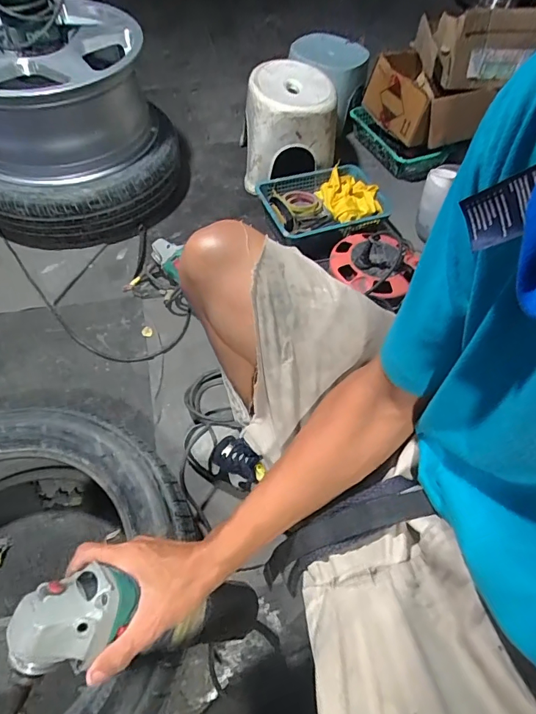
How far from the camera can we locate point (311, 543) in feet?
1.35

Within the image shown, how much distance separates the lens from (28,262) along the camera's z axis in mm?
1079

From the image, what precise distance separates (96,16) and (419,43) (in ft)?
2.89

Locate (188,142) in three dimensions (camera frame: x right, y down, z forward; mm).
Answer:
(-234, -636, 1268)

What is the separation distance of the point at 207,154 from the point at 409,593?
4.154 feet

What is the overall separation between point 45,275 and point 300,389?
2.777ft

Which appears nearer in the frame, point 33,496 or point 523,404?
point 523,404

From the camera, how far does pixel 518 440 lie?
273mm

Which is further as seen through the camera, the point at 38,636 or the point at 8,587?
the point at 8,587

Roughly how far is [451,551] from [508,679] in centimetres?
8.5

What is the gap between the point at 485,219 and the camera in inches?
9.28

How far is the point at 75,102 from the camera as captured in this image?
883 mm

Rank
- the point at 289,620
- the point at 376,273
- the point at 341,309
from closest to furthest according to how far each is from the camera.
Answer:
the point at 341,309 < the point at 289,620 < the point at 376,273

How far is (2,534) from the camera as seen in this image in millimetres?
709

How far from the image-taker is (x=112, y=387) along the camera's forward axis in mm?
876

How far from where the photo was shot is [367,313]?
1.525 ft

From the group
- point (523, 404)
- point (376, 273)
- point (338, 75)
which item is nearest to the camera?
point (523, 404)

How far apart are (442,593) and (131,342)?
0.76 meters

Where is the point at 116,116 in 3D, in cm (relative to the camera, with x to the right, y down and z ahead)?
(-34.3, -54.3, 96.6)

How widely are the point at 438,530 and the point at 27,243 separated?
1111 millimetres

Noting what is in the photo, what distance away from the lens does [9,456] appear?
2.124ft

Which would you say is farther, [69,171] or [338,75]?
[338,75]

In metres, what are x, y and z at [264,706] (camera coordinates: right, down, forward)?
(-0.005, 0.482, 0.591)
